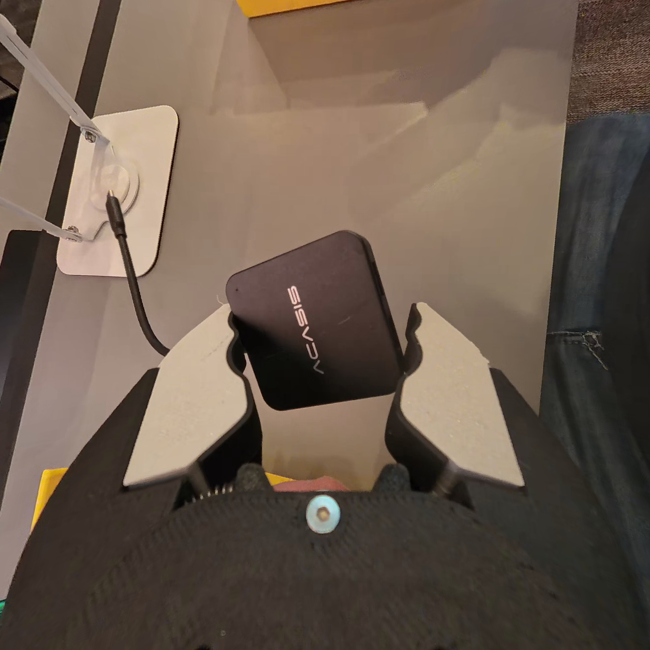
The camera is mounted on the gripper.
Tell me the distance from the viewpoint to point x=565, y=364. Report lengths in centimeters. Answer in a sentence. Point x=565, y=364 lies at roughly 23.6 cm from the camera.
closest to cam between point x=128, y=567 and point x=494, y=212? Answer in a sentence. Of the two, point x=128, y=567 and point x=494, y=212, the one nearest the camera is point x=128, y=567.
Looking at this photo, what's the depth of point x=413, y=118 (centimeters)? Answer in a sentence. Looking through the camera, point x=413, y=118 is about 26.7 cm away.
